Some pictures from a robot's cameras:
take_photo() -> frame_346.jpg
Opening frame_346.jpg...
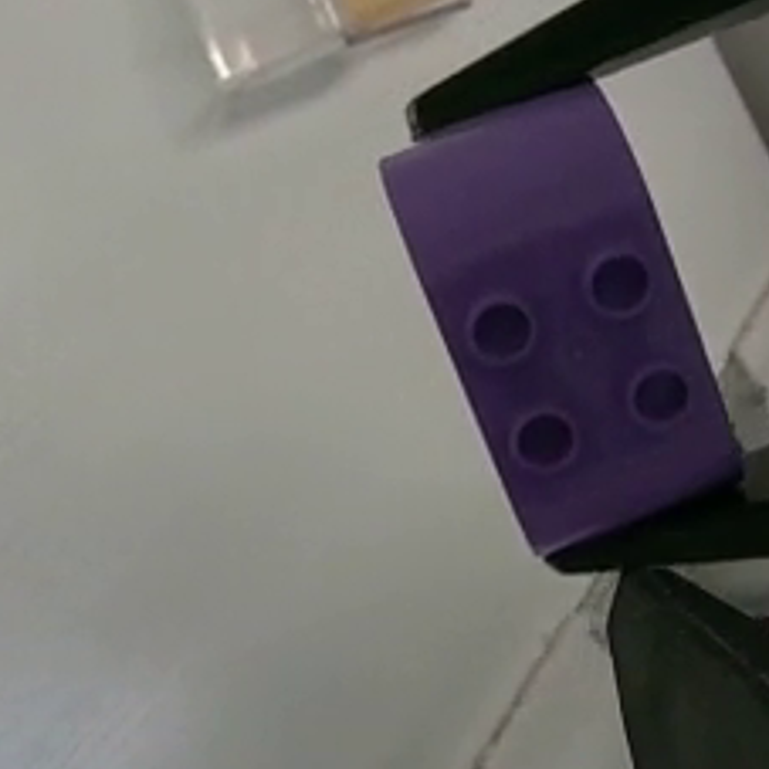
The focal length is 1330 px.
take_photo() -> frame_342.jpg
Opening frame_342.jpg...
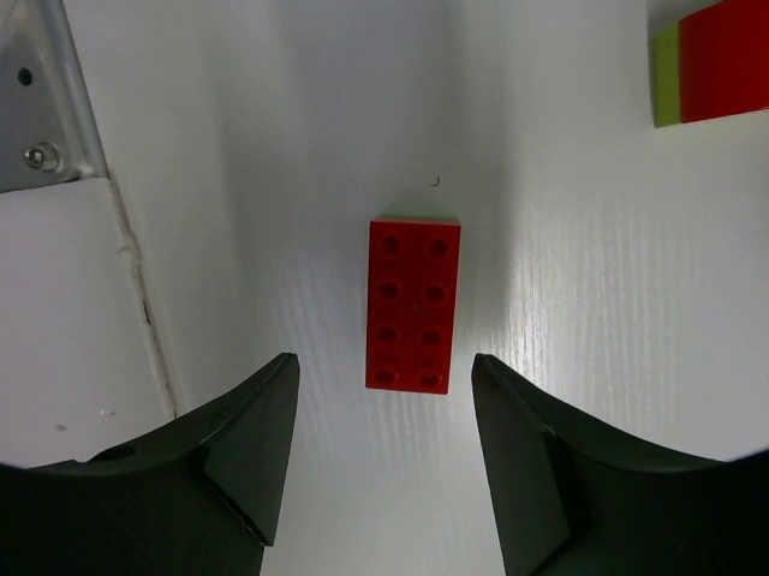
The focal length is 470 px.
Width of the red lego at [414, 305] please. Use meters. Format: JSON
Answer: {"answer_m": 0.030}
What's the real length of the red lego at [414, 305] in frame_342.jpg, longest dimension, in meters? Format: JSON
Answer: {"answer_m": 0.064}
